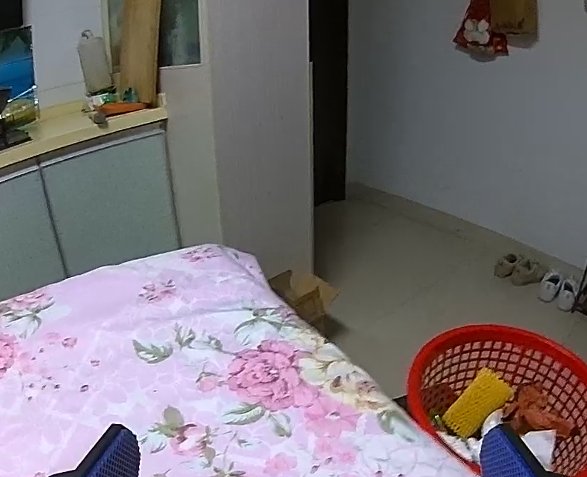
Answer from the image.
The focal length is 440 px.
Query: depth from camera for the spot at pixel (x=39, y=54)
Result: Roughly 135.0 centimeters from the viewpoint.
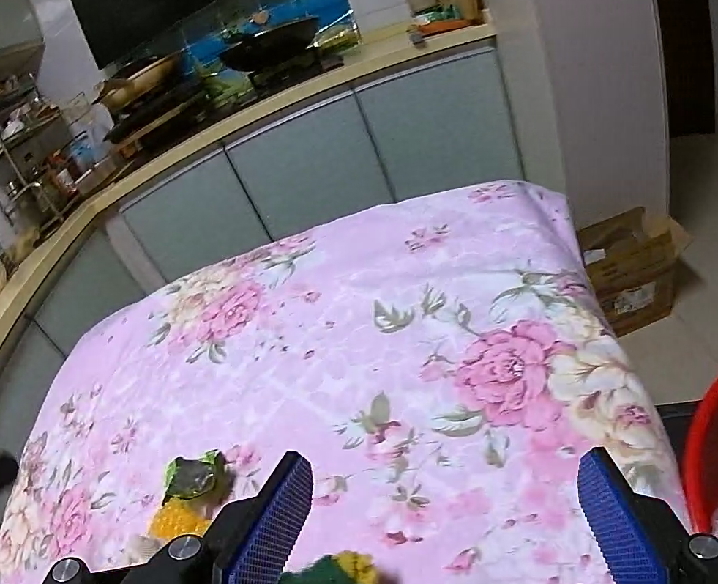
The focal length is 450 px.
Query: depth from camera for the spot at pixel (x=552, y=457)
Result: Roughly 20.9 centimeters from the viewpoint.
